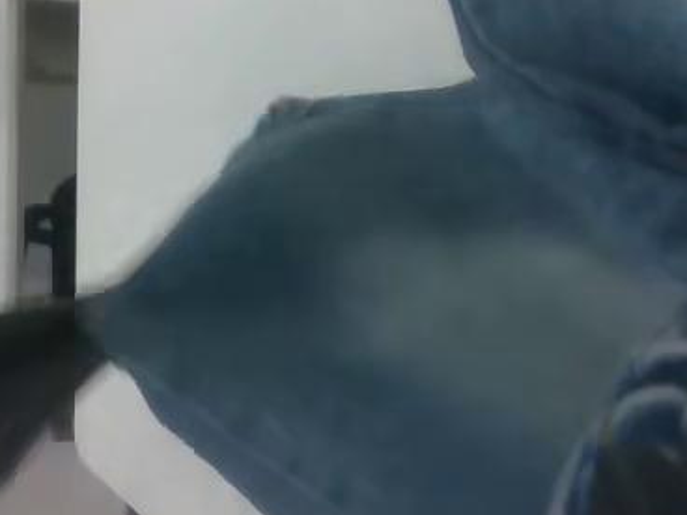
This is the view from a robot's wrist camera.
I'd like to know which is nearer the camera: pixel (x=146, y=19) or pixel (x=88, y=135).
Pixel (x=146, y=19)
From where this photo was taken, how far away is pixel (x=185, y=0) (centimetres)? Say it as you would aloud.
Seventy-four centimetres
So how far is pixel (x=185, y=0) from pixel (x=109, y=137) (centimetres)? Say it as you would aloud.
Eighteen centimetres
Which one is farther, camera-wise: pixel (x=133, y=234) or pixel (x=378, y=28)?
Pixel (x=133, y=234)
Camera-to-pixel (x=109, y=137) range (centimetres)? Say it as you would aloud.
Eighty-eight centimetres
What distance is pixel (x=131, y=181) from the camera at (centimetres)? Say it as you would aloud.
Eighty-four centimetres
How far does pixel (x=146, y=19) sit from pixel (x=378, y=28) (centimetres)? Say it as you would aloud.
Thirty-one centimetres
